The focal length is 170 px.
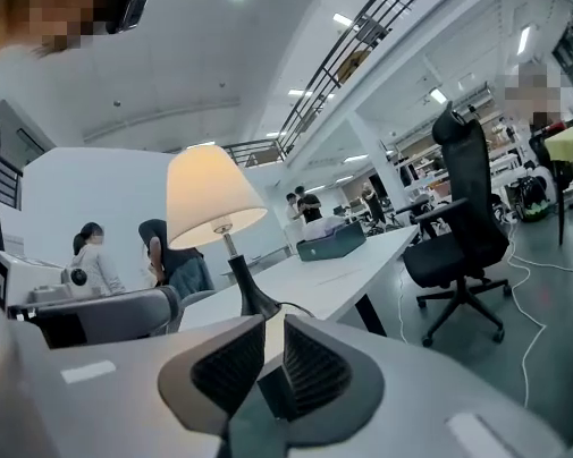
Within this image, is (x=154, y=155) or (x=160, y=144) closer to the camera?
(x=154, y=155)

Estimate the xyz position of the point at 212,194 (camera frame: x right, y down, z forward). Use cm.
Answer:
(-11.6, -5.5, 25.3)

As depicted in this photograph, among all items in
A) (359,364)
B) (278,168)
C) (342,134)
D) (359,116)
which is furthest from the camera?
(278,168)

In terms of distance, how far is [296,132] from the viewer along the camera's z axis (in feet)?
14.436

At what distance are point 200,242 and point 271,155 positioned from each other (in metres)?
5.143

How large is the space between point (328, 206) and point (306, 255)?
7028 millimetres

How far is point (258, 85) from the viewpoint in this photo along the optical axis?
13.850ft

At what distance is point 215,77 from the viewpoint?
377.4 centimetres

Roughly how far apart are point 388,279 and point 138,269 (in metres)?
2.822

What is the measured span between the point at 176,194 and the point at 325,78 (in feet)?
14.132

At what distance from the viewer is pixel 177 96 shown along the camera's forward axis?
12.384 ft

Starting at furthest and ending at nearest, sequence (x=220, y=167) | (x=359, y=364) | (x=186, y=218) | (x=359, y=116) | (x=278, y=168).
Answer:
1. (x=278, y=168)
2. (x=359, y=116)
3. (x=220, y=167)
4. (x=186, y=218)
5. (x=359, y=364)

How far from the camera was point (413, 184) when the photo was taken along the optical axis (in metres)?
2.417

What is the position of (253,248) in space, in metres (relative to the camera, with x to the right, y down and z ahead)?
(-0.440, 0.267, 2.257)

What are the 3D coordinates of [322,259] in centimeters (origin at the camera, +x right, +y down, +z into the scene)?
(13.0, 10.7, 60.2)

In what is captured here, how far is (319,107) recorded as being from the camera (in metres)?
3.438

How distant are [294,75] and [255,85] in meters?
1.409

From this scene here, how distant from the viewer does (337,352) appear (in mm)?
59

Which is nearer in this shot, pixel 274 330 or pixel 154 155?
pixel 274 330

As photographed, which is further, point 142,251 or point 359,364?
point 142,251

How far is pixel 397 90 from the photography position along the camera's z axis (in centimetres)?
231.9

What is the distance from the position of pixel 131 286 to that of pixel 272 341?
2.200 meters

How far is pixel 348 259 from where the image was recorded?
0.475 metres
